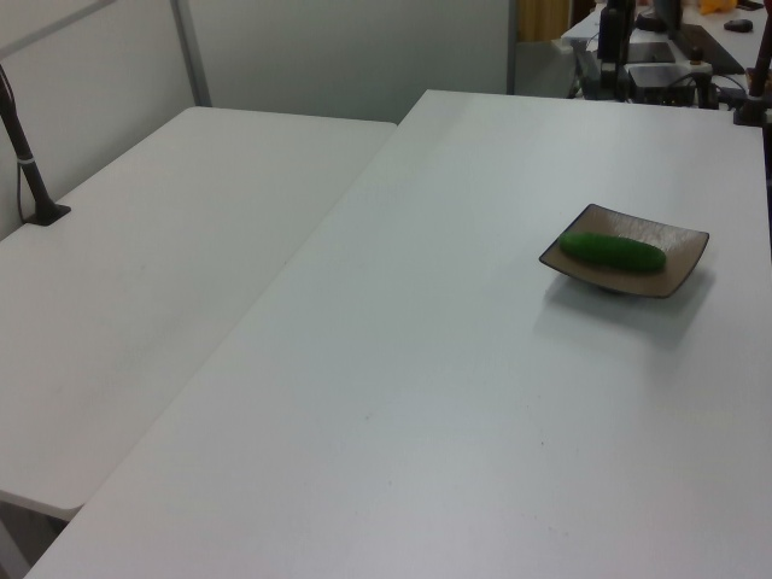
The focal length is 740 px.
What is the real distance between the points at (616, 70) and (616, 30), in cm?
6.1
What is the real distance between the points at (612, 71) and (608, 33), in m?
0.055
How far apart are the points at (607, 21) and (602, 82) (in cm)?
8.3
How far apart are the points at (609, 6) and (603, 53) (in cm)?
5.8
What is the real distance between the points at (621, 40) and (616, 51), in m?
0.031
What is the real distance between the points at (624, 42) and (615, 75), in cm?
4.1
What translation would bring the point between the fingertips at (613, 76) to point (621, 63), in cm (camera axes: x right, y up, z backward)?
2.1, 2.7, -2.8
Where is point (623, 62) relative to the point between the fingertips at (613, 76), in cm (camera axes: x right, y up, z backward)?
2.2, 2.8, -2.7
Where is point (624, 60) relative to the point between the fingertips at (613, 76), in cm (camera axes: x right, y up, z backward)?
2.3, 2.9, -2.5
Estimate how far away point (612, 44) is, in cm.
94.6
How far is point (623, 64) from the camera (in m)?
1.034
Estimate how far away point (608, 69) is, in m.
0.951
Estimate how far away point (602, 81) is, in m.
0.959
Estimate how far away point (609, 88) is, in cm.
96.7
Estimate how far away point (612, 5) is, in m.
0.919
